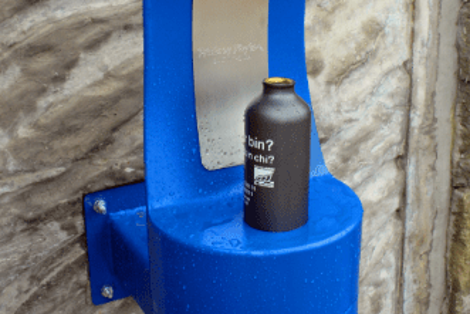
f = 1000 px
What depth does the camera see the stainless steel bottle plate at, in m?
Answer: Close to 1.35 m.
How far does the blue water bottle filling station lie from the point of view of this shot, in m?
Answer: That's 1.35 m.
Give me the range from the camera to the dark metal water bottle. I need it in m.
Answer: Looks like 1.23 m.
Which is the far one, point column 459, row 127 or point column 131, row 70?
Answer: Point column 459, row 127, by depth.
